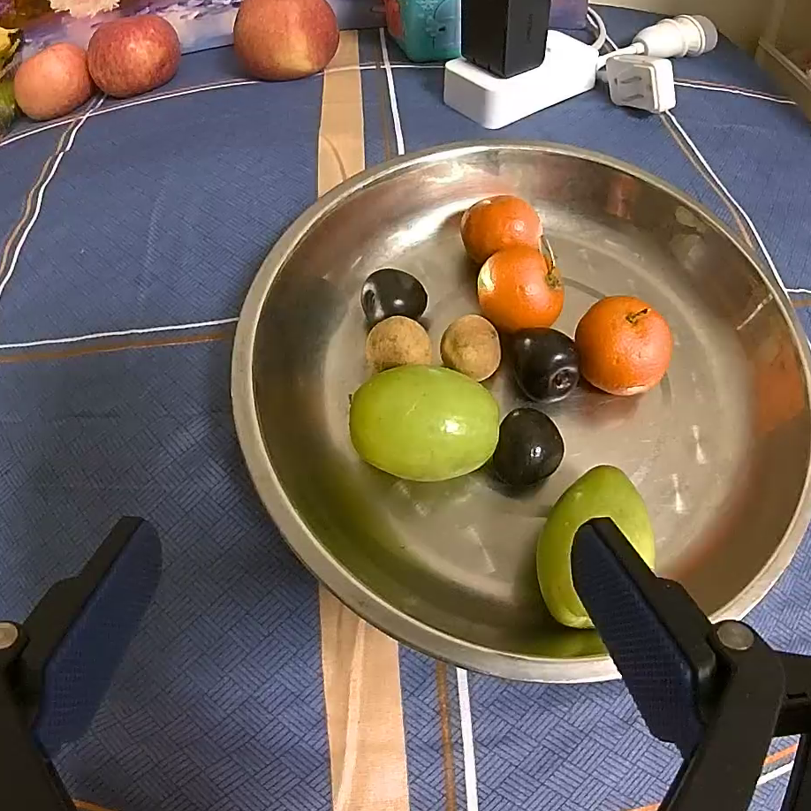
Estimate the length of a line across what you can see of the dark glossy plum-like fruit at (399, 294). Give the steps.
Real size ≈ 2.7 cm
Endpoints: (360, 300), (425, 291)
Apparent size = sqrt((425 - 360)^2 + (300 - 291)^2) = 66 px
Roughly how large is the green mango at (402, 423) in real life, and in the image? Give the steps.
Real size ≈ 4.9 cm
Endpoints: (349, 423), (498, 423)
Apparent size = 498 - 349 = 149 px
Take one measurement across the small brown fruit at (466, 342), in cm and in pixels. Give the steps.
Real size ≈ 2.3 cm
Endpoints: (445, 332), (500, 359)
Apparent size = sqrt((500 - 445)^2 + (359 - 332)^2) = 61 px
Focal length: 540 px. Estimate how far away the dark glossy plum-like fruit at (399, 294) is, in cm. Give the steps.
Depth = focal length * real size / apparent size = 540 * 2.7 / 66 = 22.1 cm
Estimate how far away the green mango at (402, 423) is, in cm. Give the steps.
Depth = focal length * real size / apparent size = 540 * 4.9 / 149 = 17.8 cm
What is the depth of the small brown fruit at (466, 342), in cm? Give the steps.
Depth = focal length * real size / apparent size = 540 * 2.3 / 61 = 20.4 cm
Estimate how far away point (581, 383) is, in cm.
20.9
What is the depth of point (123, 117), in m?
0.34
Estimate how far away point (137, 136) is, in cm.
32.5
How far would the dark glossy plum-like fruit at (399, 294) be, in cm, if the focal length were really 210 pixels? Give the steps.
Depth = focal length * real size / apparent size = 210 * 2.7 / 66 = 8.6 cm
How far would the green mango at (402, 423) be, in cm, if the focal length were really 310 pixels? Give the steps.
Depth = focal length * real size / apparent size = 310 * 4.9 / 149 = 10.2 cm
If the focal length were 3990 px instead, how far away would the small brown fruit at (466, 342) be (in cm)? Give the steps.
Depth = focal length * real size / apparent size = 3990 * 2.3 / 61 = 150.4 cm
